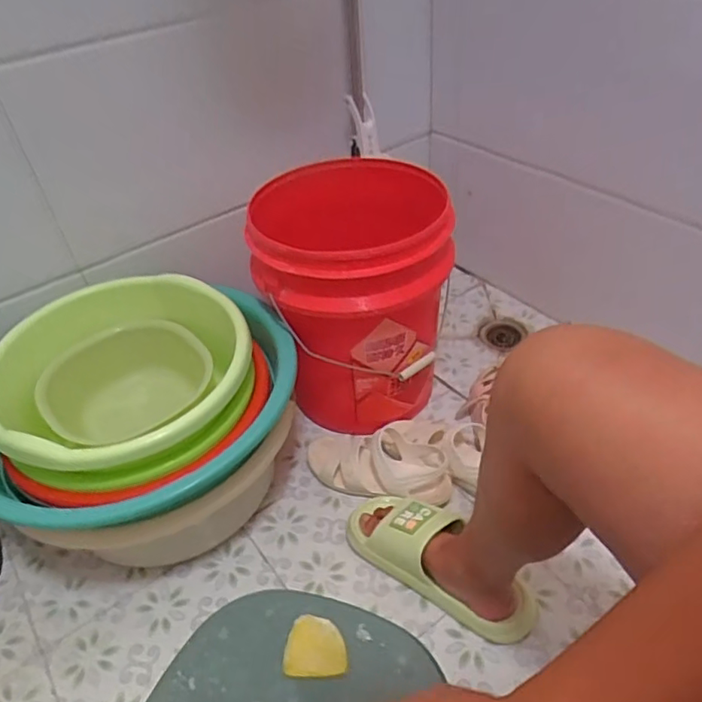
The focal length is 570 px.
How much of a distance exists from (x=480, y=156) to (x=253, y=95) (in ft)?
1.556

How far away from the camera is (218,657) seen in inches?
18.66

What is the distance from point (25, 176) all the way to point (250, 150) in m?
0.551

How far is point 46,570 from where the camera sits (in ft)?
2.873

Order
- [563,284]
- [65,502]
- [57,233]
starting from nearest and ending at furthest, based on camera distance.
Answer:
[65,502] → [57,233] → [563,284]

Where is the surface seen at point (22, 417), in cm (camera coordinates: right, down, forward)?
(-44.6, 9.1, 78.5)

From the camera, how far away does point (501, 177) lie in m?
1.200

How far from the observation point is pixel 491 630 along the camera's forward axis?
739mm

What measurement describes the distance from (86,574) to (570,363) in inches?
31.07

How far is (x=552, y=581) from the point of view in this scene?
2.579 ft

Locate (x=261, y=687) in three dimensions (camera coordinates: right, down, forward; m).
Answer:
(-0.072, 0.270, 0.457)

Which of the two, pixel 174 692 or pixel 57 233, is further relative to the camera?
pixel 57 233

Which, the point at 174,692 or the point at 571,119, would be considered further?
the point at 571,119

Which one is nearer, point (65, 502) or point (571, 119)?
point (65, 502)

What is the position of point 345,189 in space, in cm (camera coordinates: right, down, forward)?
(-0.9, -27.9, 99.4)

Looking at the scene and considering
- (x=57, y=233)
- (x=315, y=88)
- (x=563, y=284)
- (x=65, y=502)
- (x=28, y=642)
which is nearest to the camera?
(x=65, y=502)

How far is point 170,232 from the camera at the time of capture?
999mm

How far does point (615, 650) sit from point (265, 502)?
70.8cm

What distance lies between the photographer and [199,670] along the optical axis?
0.466 meters

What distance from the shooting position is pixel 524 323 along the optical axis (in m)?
1.248

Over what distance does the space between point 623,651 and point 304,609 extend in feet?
0.946

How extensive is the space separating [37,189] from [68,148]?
0.101m

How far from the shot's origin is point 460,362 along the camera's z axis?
116.7cm
